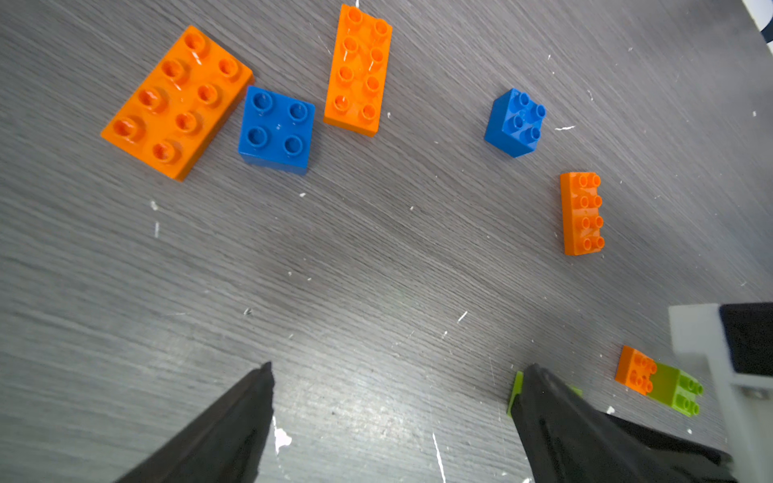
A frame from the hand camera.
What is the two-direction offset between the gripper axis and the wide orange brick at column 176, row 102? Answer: Left 10.1 cm, up 8.2 cm.
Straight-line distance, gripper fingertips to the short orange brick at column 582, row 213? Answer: 20.9 cm.
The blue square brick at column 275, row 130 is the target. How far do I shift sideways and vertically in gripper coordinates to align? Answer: Left 5.7 cm, up 7.1 cm.
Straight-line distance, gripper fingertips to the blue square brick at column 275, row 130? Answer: 11.9 cm.
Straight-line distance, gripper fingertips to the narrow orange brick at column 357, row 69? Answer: 15.3 cm.
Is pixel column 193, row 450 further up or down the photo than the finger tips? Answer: Down.
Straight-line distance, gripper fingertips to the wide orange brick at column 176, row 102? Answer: 15.0 cm.
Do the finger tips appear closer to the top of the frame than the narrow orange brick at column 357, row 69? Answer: No.
